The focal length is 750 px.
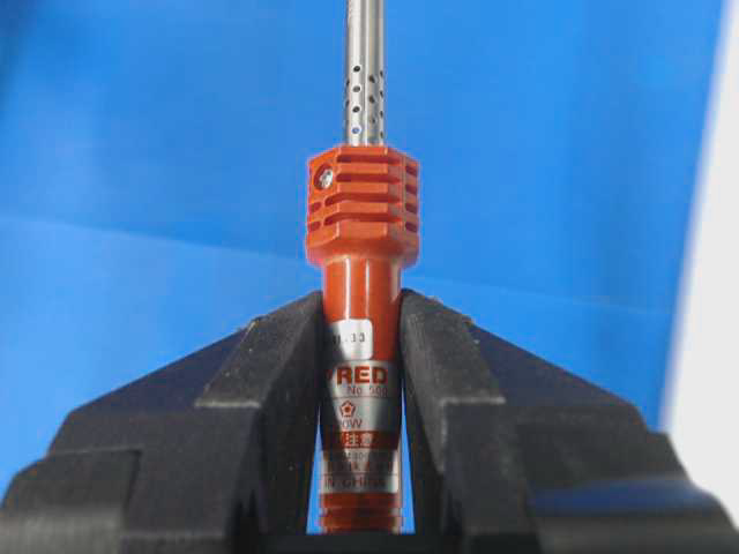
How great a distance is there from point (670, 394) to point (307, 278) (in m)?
0.134

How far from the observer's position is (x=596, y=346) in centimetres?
25.6

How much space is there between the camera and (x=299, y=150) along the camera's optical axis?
11.56 inches

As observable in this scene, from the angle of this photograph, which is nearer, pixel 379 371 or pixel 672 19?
pixel 379 371

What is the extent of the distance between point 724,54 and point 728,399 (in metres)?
0.119

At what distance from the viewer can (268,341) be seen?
115mm

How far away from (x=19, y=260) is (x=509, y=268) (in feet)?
0.668

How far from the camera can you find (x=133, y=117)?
31.5cm

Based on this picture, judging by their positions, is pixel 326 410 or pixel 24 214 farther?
pixel 24 214

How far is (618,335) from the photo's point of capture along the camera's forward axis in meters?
0.255

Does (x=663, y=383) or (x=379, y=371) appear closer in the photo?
(x=379, y=371)

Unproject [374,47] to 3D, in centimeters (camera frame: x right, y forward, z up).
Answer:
(0.2, 15.6, 5.0)

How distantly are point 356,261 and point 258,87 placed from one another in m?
0.176

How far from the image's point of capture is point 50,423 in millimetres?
300

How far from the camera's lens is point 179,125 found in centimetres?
30.7

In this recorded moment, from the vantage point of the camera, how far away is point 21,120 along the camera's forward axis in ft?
1.081

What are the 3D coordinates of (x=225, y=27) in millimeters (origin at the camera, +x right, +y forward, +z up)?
(-58, 312, 108)

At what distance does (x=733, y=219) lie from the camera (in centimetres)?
25.2

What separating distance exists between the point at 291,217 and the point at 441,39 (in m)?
0.089

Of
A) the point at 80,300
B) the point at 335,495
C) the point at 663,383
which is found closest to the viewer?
the point at 335,495

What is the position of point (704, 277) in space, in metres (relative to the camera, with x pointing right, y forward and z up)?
(0.114, 0.251, 0.003)

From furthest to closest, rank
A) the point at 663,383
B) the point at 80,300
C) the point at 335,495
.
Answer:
the point at 80,300, the point at 663,383, the point at 335,495

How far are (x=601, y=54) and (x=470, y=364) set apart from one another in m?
0.209
